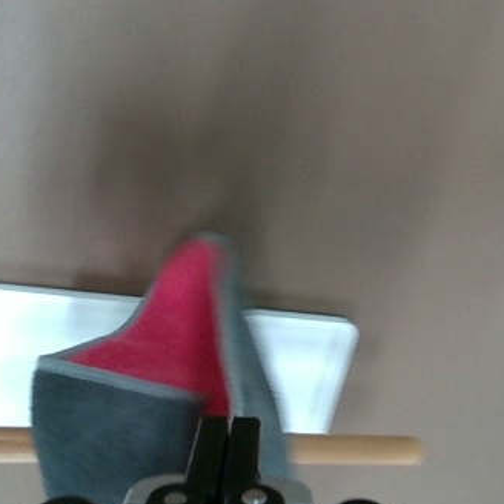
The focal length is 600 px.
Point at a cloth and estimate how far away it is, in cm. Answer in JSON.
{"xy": [119, 400], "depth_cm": 20.1}
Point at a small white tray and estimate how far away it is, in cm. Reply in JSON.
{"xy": [9, 323], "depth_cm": 33.5}
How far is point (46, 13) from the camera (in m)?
0.296
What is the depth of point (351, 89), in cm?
35.6
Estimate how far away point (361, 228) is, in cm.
38.8
